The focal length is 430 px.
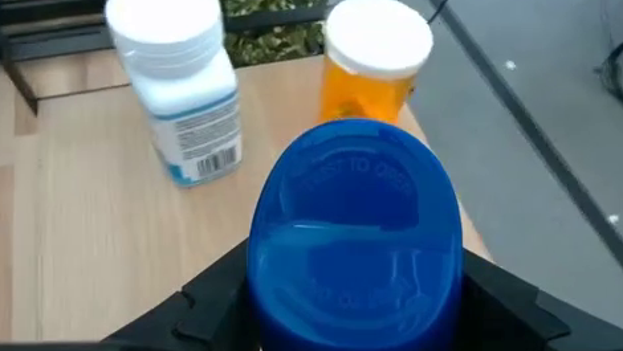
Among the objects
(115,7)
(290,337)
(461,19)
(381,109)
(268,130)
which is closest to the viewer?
(290,337)

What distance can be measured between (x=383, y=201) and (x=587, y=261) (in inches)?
57.06

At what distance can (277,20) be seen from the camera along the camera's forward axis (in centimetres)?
28.5

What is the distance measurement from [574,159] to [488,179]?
346 millimetres

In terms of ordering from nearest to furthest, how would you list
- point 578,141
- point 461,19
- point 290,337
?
point 290,337 → point 578,141 → point 461,19

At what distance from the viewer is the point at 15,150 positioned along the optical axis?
1.249 ft

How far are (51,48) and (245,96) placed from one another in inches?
12.30

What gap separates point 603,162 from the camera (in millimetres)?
1476

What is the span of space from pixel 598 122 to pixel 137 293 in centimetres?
181.0

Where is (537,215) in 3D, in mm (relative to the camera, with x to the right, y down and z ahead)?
(704, 124, 1336)

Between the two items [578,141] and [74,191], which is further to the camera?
[578,141]

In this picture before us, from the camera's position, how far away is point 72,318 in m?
0.173

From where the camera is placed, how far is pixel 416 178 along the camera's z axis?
8.5cm

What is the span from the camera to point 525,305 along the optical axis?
69 mm

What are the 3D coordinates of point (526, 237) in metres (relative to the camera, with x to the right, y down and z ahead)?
(0.648, 0.188, 1.291)

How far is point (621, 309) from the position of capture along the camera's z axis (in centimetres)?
119.0

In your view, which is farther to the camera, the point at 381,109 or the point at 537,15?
the point at 537,15

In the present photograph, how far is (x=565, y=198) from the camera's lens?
54.45 inches

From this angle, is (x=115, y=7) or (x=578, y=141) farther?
(x=578, y=141)

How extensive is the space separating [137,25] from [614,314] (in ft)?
4.722

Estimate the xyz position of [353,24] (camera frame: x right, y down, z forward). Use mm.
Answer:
(18, -65, 186)

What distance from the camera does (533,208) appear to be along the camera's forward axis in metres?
1.350

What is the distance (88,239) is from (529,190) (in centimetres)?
144.0
